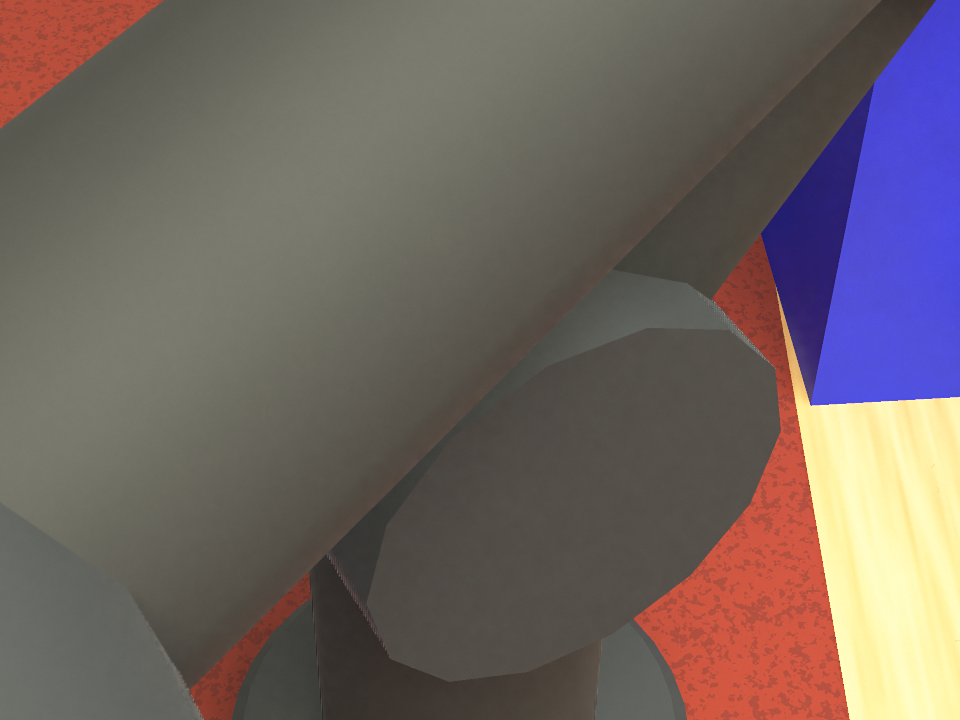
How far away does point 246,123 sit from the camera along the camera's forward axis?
0.23 metres

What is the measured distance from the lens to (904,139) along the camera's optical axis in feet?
1.81

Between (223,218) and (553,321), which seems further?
(553,321)

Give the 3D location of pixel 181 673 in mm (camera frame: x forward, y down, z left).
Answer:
(237, 40, 38)

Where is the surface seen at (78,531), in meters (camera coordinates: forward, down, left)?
(0.215, 0.020, 0.047)

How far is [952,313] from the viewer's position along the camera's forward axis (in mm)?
606

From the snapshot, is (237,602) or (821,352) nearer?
(237,602)

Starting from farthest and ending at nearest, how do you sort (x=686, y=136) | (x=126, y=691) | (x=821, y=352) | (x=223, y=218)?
1. (x=821, y=352)
2. (x=686, y=136)
3. (x=223, y=218)
4. (x=126, y=691)

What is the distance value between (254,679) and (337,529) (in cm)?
27.1

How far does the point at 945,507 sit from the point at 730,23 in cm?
36.6

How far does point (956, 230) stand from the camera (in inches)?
22.83

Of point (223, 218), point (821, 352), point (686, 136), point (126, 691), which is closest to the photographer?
point (126, 691)

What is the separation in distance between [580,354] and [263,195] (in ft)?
0.38

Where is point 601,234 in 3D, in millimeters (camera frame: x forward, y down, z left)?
(263, -18, -17)

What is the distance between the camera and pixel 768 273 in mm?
679

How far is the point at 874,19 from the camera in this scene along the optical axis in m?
0.34

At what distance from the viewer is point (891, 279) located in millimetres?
593

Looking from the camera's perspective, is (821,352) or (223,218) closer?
(223,218)

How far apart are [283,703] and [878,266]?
9.17 inches

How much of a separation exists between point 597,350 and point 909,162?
0.833 ft

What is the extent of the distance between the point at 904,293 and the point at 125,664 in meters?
0.43

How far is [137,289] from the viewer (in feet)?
0.73

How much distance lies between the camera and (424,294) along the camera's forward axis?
0.24 metres
